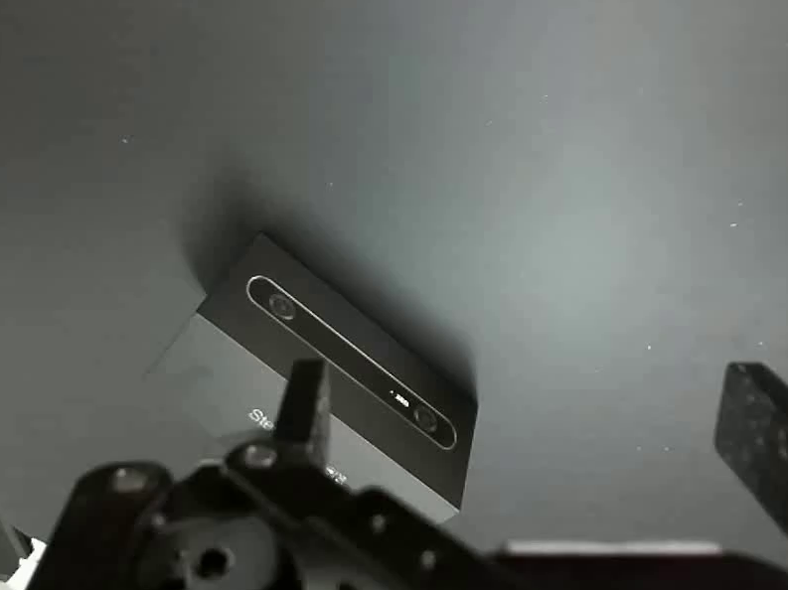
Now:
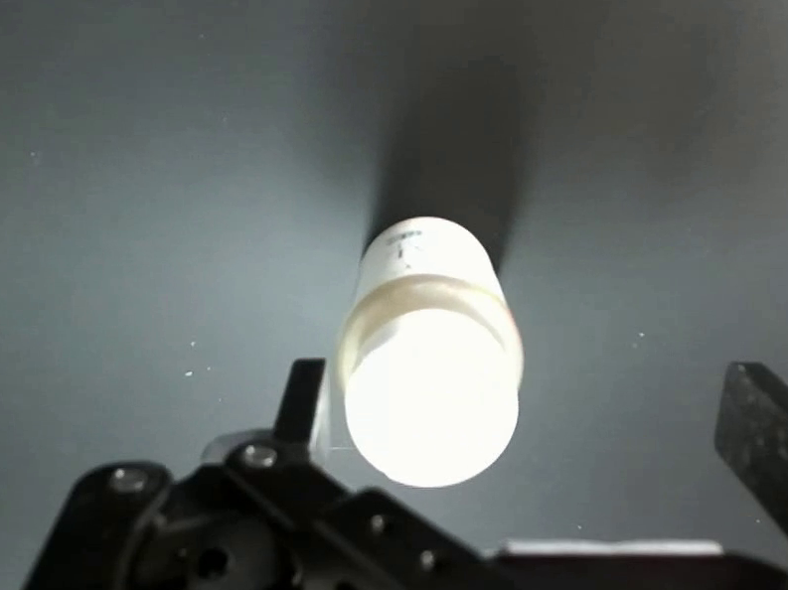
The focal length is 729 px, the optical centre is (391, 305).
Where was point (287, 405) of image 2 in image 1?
on the gripper
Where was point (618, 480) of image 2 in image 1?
out of view
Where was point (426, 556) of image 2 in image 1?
on the gripper
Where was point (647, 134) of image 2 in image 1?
out of view
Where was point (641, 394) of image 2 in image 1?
out of view
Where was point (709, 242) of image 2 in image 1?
out of view
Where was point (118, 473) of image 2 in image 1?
on the gripper
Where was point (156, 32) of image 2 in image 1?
out of view
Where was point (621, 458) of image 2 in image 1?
out of view
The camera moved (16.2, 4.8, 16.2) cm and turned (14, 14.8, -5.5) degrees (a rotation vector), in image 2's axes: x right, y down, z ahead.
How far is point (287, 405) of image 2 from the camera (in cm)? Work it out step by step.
Same point in image 1: it moves with the camera, so can't triangulate
Estimated depth ≈ 13.5 cm
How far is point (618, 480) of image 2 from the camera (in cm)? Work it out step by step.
Same point in image 1: out of view, so can't triangulate
Estimated depth ≈ 29.9 cm
